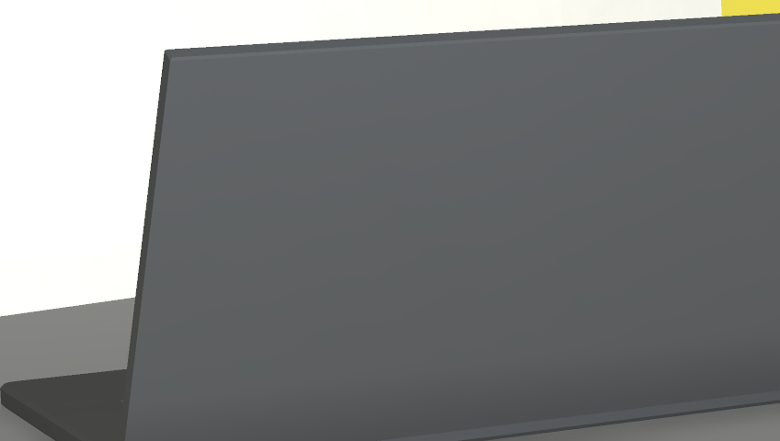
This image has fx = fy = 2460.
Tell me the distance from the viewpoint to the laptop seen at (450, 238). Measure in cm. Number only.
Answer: 105.5
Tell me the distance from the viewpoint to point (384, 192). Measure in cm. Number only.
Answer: 102.7
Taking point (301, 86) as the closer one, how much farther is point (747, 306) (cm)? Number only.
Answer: 16.7
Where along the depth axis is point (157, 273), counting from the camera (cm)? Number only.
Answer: 100.9
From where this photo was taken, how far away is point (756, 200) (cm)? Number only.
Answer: 110.8
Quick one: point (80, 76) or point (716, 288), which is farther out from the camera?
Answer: point (80, 76)
